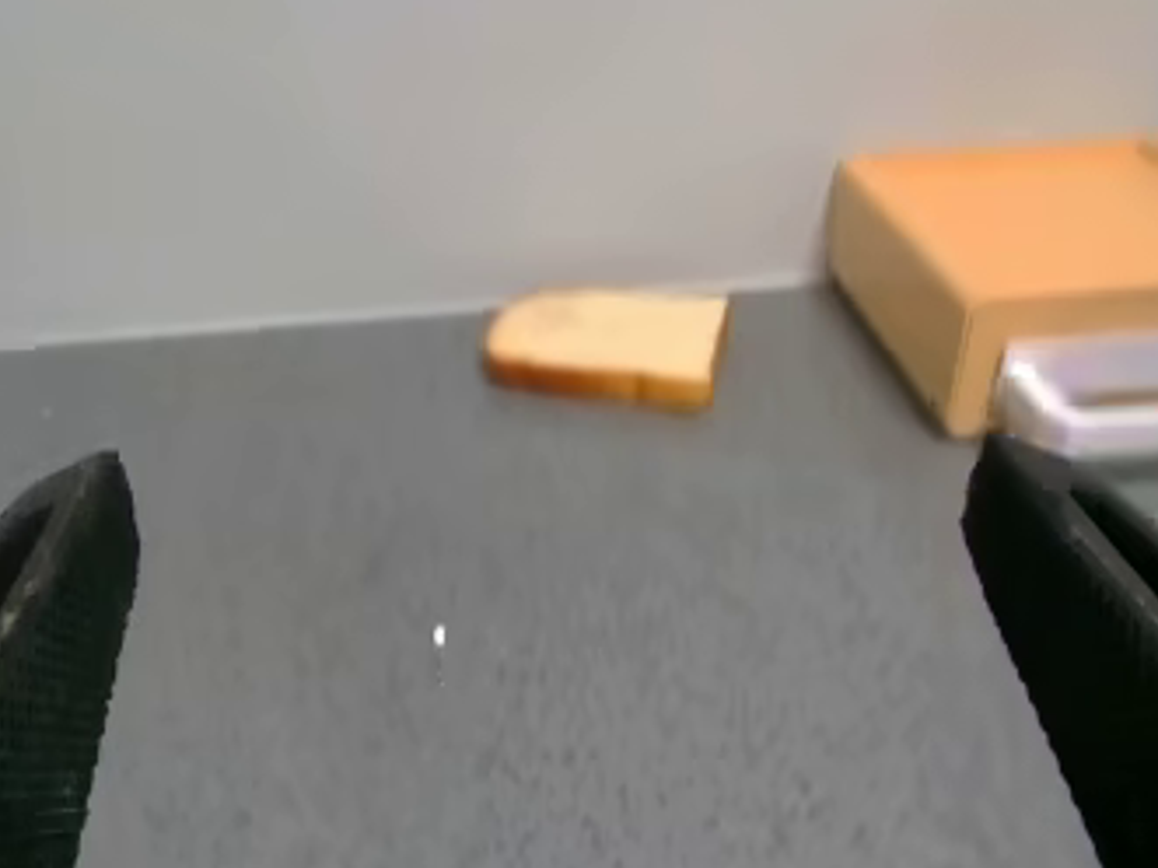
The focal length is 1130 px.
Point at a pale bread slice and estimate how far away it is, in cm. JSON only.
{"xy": [617, 344], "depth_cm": 62.9}
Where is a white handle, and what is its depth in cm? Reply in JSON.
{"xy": [1138, 362], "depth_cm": 53.3}
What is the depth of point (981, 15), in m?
0.645
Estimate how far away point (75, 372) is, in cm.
69.0
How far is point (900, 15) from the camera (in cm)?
64.3
